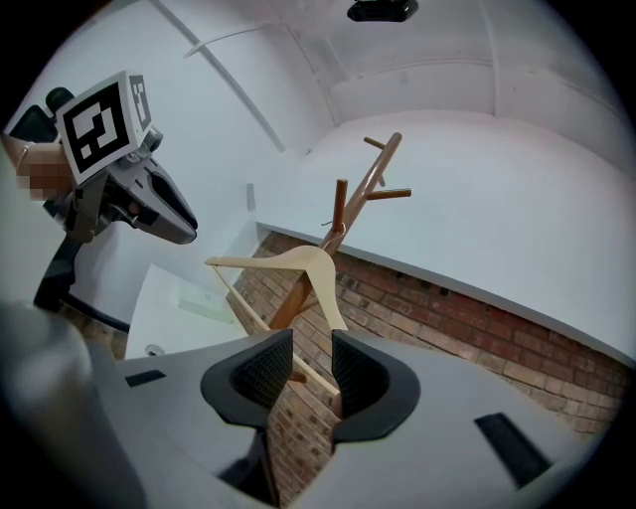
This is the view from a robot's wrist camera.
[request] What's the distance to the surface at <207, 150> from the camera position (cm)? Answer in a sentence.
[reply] The depth is 78.1 centimetres.
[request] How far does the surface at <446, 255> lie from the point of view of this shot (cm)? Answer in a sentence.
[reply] It's about 39.4 centimetres away.
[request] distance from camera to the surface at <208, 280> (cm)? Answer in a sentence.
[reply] Its depth is about 102.2 centimetres.
